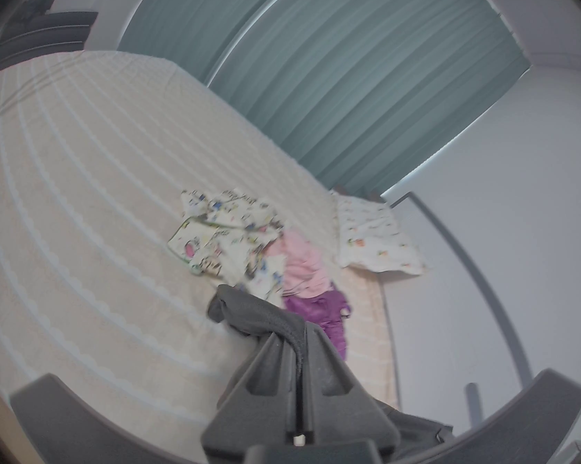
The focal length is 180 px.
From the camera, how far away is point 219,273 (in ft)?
1.002

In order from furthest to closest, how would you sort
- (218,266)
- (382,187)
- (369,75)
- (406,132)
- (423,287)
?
1. (382,187)
2. (406,132)
3. (369,75)
4. (423,287)
5. (218,266)

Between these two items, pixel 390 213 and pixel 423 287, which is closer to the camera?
pixel 423 287

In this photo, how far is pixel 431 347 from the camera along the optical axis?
0.456 metres

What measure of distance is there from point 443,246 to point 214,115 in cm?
128.2

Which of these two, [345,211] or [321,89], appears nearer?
[345,211]

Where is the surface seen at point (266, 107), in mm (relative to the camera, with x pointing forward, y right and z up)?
(1272, -198, 1007)

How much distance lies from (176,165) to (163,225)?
20.7 centimetres

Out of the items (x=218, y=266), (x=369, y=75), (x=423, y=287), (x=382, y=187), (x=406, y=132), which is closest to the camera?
(x=218, y=266)

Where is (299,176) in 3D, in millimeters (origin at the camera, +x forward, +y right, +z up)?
(1038, 54, 330)

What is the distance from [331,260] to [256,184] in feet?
1.342

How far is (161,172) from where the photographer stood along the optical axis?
38.2 centimetres

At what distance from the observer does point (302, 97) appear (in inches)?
46.80

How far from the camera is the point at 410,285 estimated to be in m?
0.697

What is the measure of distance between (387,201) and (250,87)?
4.765 feet

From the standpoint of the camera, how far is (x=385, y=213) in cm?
106.9

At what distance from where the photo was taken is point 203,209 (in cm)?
38.9

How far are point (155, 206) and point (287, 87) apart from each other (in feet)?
4.503

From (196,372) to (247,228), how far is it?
282 millimetres

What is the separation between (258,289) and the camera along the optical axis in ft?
1.082

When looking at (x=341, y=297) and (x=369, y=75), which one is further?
(x=369, y=75)

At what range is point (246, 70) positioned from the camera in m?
1.116

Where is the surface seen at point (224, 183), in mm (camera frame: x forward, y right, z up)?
(531, -204, 150)
